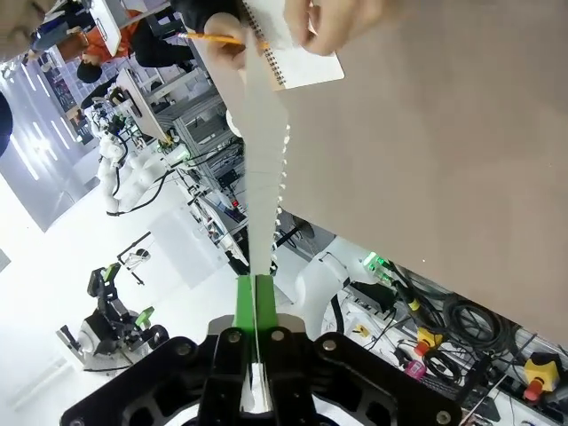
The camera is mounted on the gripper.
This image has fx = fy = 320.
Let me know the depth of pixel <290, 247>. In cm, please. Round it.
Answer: Depth: 428 centimetres.
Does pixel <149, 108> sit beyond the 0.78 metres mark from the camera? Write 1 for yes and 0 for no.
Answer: 1
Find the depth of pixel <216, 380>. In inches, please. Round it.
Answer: Its depth is about 3 inches.
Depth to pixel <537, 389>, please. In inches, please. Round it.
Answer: The depth is 19 inches.
